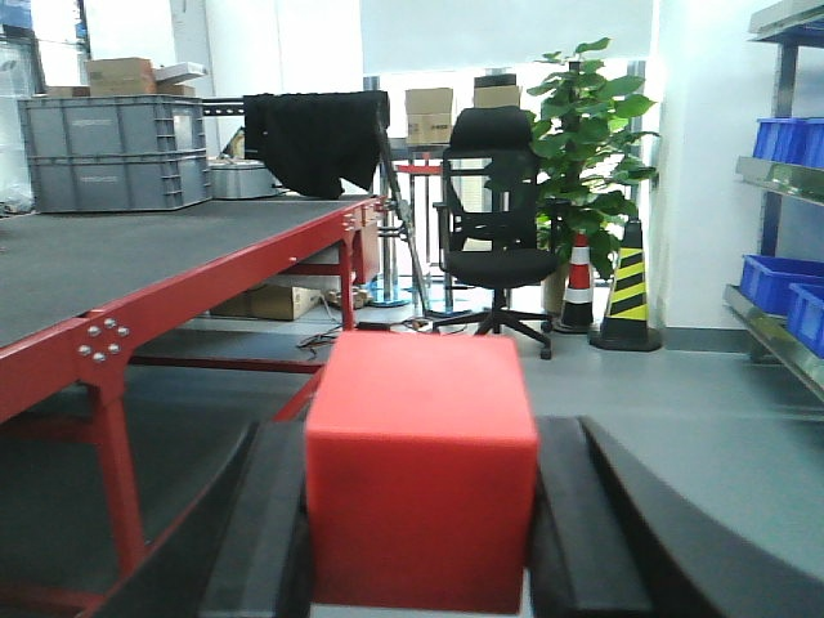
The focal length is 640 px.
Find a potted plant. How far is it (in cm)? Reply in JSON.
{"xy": [592, 116], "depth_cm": 333.2}
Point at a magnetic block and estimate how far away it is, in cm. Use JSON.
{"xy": [421, 470], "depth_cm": 8.7}
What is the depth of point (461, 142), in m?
3.31
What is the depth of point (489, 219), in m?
3.31
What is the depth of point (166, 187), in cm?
249.1
